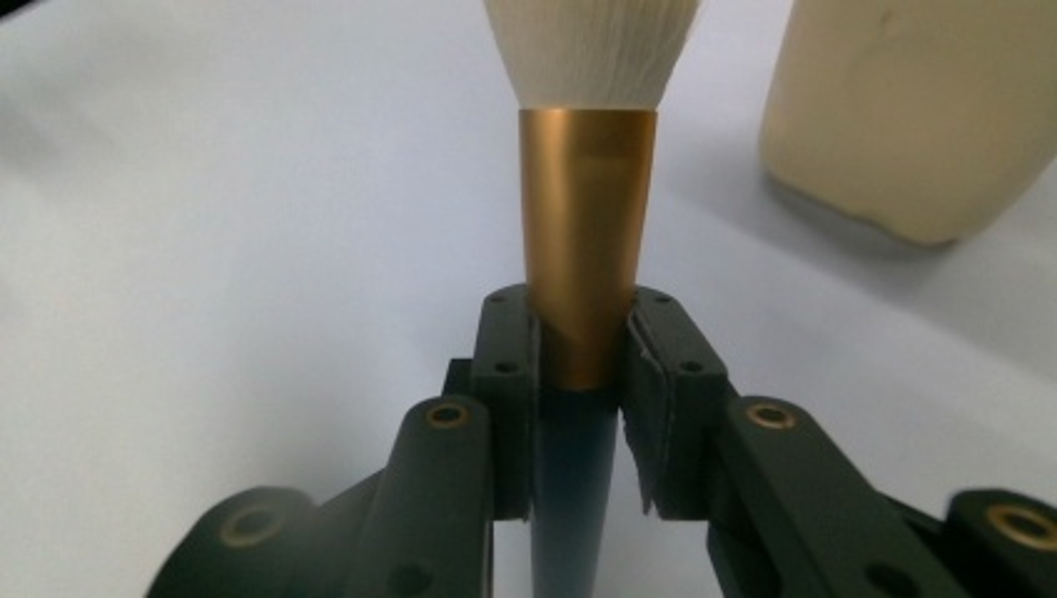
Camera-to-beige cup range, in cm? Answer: Roughly 15.0 centimeters.
